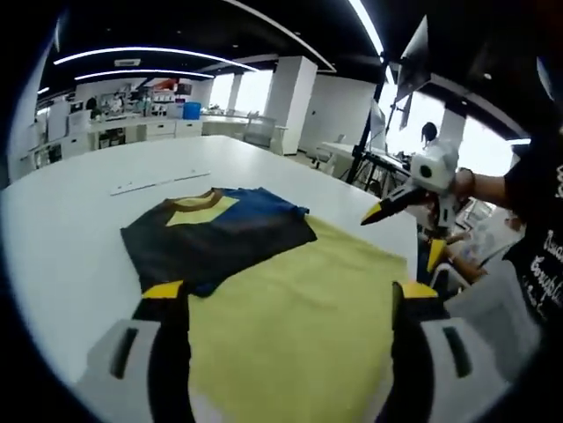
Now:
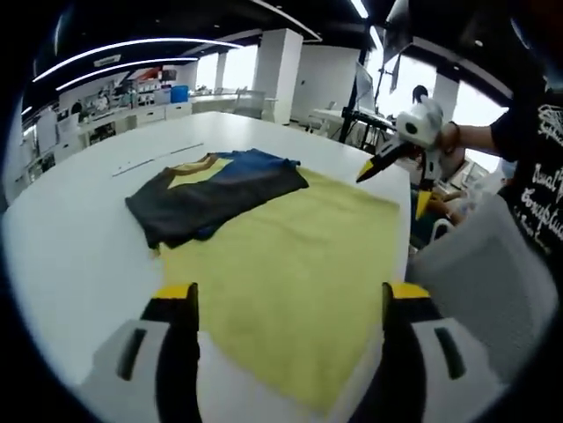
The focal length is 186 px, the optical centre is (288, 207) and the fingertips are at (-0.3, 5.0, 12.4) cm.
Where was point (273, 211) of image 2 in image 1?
[278, 269]
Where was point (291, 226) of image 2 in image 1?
[296, 288]
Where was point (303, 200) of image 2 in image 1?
[310, 256]
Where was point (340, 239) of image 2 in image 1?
[347, 303]
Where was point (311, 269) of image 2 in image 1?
[315, 337]
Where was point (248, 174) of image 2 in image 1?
[253, 219]
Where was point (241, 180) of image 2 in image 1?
[245, 226]
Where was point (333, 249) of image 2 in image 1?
[338, 315]
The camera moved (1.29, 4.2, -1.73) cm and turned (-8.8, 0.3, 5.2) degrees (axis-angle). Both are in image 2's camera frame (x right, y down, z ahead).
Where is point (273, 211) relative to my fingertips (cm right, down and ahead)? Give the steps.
Match in image 1: (278, 269)
Lens distortion: too large to triangulate
Estimated depth: about 27.5 cm
Right of the camera = (x - centre x) * depth / focal length = (273 - 288) * 27.5 / 186 = -2.2 cm
Down from the camera = (y - centre y) * depth / focal length = (211 - 207) * 27.5 / 186 = 0.6 cm
Offset = (right, down, depth) - fingertips = (-2.2, 0.6, 27.5) - (-0.3, 5.0, 12.4) = (-1.9, -4.4, 15.1) cm
Between the fingers? no
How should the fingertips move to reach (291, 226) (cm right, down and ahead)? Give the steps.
Match in image 1: (296, 288)
Lens distortion: too large to triangulate
Estimated depth: about 25.3 cm
Right of the camera = (x - centre x) * depth / focal length = (291 - 288) * 25.3 / 186 = 0.4 cm
Down from the camera = (y - centre y) * depth / focal length = (226 - 207) * 25.3 / 186 = 2.6 cm
Offset = (right, down, depth) - fingertips = (0.4, 2.6, 25.3) - (-0.3, 5.0, 12.4) = (0.7, -2.4, 12.9) cm
Between the fingers? no
